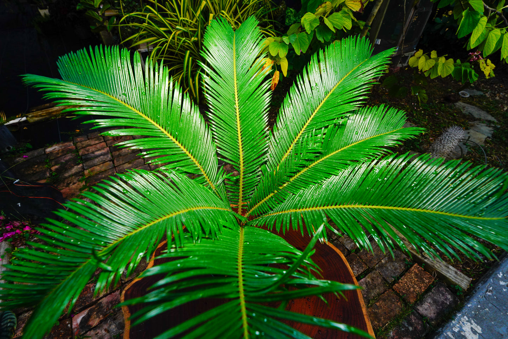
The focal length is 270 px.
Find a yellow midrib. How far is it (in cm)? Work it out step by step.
Location: (377, 206)
Edges: (255, 219), (501, 217)
Size in pixels = sqrt((501 - 255)^2 + (219 - 217)^2) = 246 px
True size ≈ 49.6 cm
Distance from the camera = focal length * true size / size in pixels = 270 * 49.6 / 246 = 54.4 cm
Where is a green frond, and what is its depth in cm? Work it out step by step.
Location: (136, 108)
Edges: (60, 59), (217, 163)
Size in pixels = sqrt((217 - 60)^2 + (163 - 59)^2) = 188 px
True size ≈ 45.1 cm
Distance from the camera = focal length * true size / size in pixels = 270 * 45.1 / 188 = 64.8 cm
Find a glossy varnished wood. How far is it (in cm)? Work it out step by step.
Location: (304, 306)
Edges: (123, 310), (359, 292)
Size in pixels = sqrt((359 - 123)^2 + (310 - 292)^2) = 237 px
True size ≈ 51.3 cm
Distance from the camera = focal length * true size / size in pixels = 270 * 51.3 / 237 = 58.4 cm
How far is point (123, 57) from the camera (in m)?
0.65
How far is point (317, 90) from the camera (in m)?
0.74
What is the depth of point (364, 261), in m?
0.86
